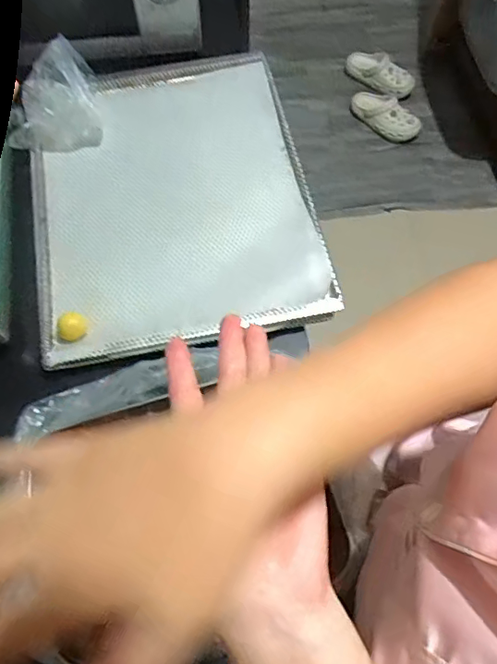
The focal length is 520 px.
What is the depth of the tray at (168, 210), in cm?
60.7
